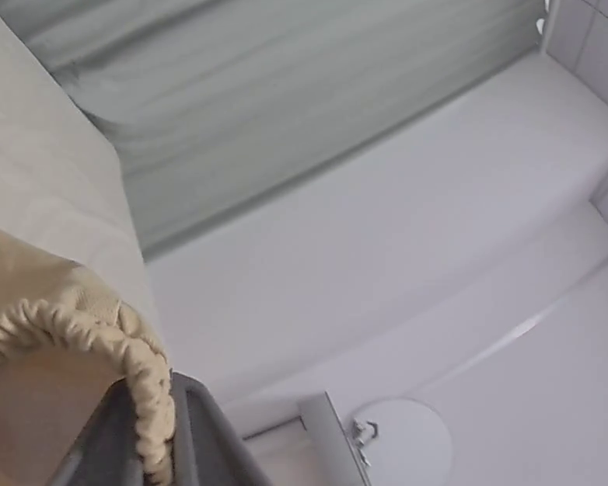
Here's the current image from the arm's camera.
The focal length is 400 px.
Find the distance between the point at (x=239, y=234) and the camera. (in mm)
2151 millimetres
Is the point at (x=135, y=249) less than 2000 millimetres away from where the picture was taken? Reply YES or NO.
YES
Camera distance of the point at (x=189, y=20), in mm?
1186 millimetres
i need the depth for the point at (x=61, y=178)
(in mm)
842 millimetres
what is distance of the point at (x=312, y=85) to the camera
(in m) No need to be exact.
1.70 metres
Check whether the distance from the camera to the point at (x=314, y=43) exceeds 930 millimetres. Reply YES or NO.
YES
